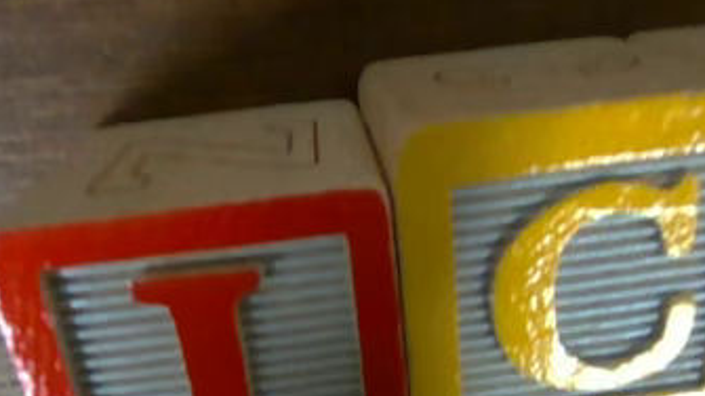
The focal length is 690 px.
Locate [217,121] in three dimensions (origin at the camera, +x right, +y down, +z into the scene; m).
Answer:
(-0.014, -0.008, 0.073)

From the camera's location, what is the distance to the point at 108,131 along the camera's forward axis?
0.244 ft

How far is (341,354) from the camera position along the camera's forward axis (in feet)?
0.179

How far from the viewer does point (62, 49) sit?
0.245ft

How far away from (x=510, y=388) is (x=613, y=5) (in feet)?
0.150

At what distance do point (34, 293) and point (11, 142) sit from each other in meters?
0.032

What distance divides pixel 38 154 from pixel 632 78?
0.062 meters

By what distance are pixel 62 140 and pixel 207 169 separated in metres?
0.028

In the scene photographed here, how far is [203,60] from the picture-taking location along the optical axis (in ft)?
0.249

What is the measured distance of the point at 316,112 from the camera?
0.073m

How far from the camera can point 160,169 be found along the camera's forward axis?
60mm

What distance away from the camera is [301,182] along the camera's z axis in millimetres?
53

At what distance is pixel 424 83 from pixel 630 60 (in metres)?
0.020

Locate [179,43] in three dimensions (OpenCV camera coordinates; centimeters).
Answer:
(-1.9, -1.7, 7.5)

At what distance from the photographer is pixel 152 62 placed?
7.6 cm

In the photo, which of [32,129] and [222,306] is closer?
[222,306]

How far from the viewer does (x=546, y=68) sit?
2.49 inches

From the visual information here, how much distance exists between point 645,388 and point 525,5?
0.140 feet

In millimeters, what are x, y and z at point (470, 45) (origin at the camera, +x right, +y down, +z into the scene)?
(13, -17, 77)

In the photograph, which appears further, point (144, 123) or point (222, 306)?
point (144, 123)

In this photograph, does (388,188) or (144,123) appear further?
(144,123)
